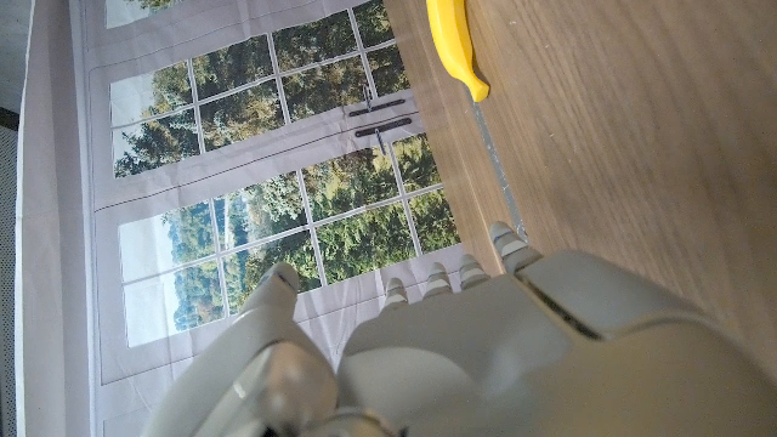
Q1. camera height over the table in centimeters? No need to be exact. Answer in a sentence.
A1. The lens's height over the table is 13cm.

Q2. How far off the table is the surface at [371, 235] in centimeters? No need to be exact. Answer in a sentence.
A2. The surface at [371, 235] is 17cm above the table.

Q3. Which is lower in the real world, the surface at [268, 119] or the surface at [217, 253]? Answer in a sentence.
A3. Of the surface at [268, 119] and the surface at [217, 253], the surface at [268, 119] is lower.

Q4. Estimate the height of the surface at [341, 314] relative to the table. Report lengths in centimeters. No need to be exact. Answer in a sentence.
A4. Relative to the table, the height of the surface at [341, 314] is 26cm.

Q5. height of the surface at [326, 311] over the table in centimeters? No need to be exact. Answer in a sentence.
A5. Relative to the table, the height of the surface at [326, 311] is 29cm.

